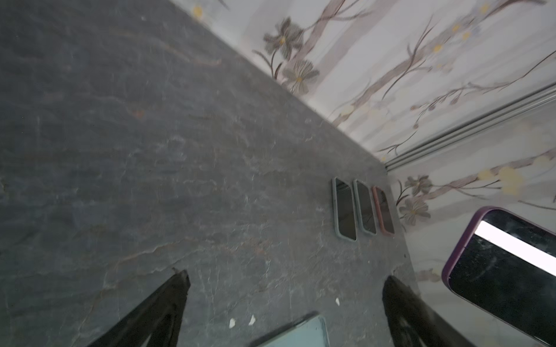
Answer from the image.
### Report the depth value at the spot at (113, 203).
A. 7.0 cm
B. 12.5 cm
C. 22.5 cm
C

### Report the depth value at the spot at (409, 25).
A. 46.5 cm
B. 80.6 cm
A

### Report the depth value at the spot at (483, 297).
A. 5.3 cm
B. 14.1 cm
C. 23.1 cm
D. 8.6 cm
B

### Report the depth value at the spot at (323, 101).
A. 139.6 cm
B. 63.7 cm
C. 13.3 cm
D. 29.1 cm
B

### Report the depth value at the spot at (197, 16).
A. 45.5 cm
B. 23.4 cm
A

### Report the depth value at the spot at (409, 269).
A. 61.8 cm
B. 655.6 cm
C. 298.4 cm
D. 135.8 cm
A

